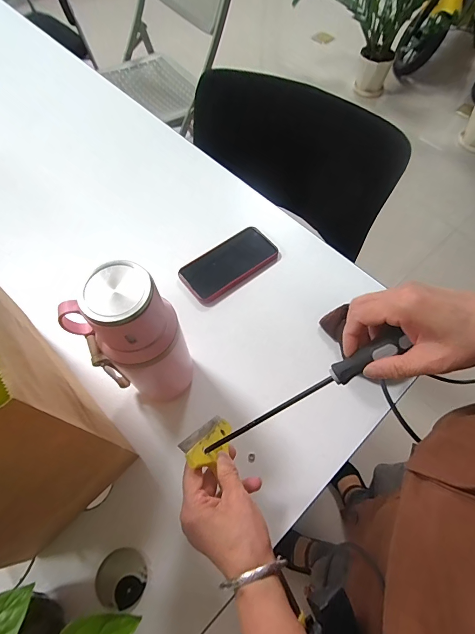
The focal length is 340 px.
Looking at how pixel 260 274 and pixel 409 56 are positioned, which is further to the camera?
pixel 409 56

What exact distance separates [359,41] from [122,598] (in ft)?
8.237

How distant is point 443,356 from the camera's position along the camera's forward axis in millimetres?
256

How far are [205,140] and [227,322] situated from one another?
0.480m

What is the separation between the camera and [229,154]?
771 mm

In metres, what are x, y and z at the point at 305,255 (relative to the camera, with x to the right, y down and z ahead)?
(0.113, -0.101, 0.560)

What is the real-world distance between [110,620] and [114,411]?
0.252 meters

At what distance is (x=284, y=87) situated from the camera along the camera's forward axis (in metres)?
0.672

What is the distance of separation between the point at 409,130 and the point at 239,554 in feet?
7.998

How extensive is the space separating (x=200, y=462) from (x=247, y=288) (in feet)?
0.923

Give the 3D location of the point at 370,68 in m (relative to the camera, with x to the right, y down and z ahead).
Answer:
(0.699, -1.304, 1.785)

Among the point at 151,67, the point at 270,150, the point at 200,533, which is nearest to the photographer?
the point at 200,533

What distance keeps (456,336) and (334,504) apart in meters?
0.969

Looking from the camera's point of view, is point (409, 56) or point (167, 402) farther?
point (409, 56)

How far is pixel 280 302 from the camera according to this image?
52.7 centimetres

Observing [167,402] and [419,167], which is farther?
[419,167]

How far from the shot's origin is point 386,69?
1791 mm

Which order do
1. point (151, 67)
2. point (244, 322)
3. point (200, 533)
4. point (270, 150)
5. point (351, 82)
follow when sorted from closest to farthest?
point (200, 533)
point (244, 322)
point (270, 150)
point (151, 67)
point (351, 82)

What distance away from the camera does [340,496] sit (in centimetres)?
102.9

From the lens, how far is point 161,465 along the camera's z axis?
421 mm

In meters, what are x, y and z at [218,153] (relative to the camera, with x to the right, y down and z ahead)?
(-0.043, -0.375, 0.778)

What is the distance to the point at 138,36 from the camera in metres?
1.310

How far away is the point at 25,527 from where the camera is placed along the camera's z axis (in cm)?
32.1
